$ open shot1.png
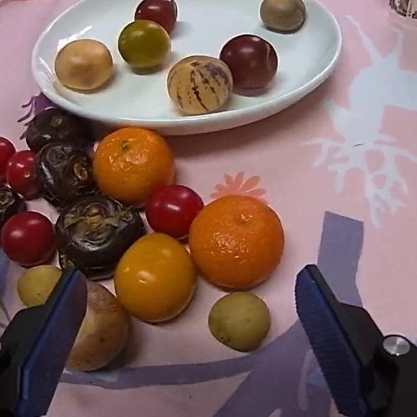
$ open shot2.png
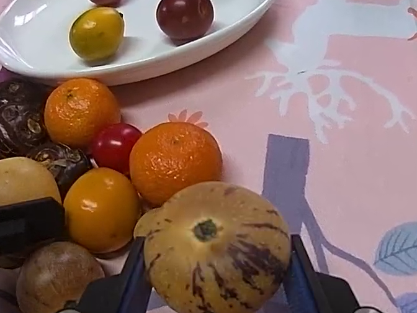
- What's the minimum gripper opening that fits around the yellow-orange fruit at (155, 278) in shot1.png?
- Approx. 0.039 metres.
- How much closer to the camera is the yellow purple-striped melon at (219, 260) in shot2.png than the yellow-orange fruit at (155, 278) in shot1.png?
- 0.062 metres.
